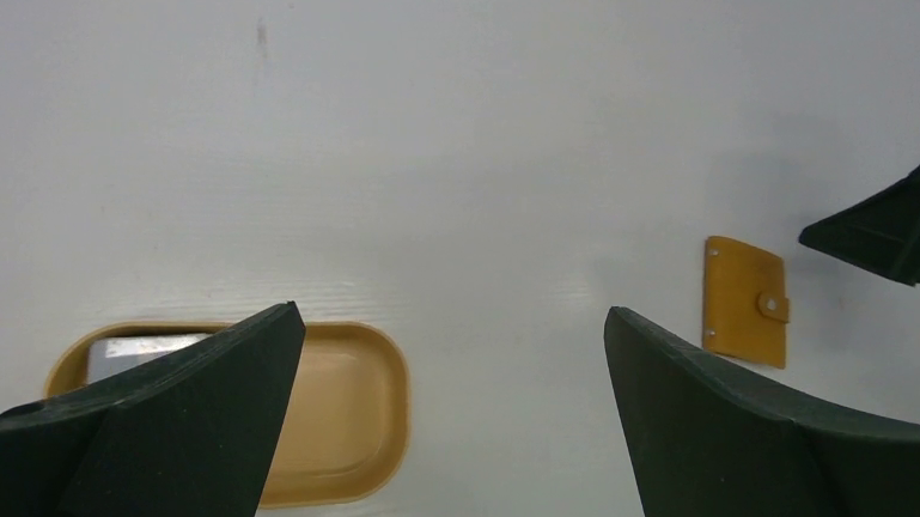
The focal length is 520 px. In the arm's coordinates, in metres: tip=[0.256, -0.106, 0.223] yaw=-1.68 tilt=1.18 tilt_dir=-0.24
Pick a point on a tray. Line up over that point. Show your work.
Tray: at (342, 443)
Going straight down, the gripper lands at: (374, 365)
Offset right in the image ~ -0.018 m
Offset up in the image ~ -0.049 m
Image right, in the arm's axes = (cos(yaw), sin(yaw)) = (cos(-1.68), sin(-1.68)) = (-0.109, -0.994)
Image up, in the arm's axes = (-sin(yaw), cos(yaw)) = (0.994, -0.109)
Move = offset right * image right + offset up * image up = -0.018 * (-0.109, -0.994) + (-0.049) * (0.994, -0.109) = (-0.047, 0.023) m
Goal = tip + move = (0.256, -0.106) + (-0.047, 0.023) = (0.209, -0.083) m
Length of the move = sqrt((-0.047)**2 + 0.023**2) = 0.052 m
Lined up to begin with (within 0.02 m)? 0.052 >= 0.02, so no
